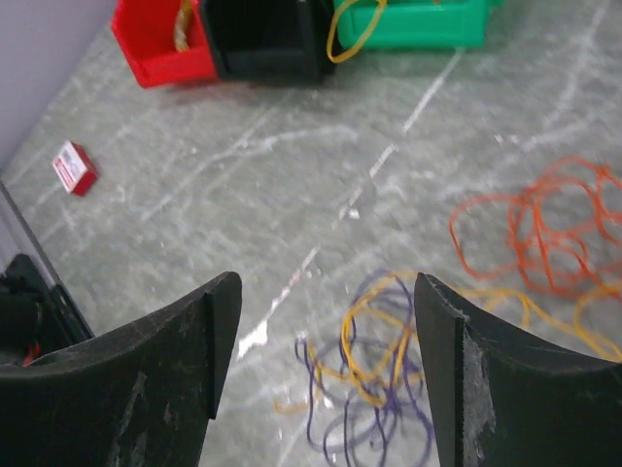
gripper tip distance to the red bin @ x=161, y=65: 392 mm.
the black bin @ x=264, y=33 sideways distance from gripper: 77 mm left.
axial distance tip to the black bin @ x=264, y=33: 358 mm.
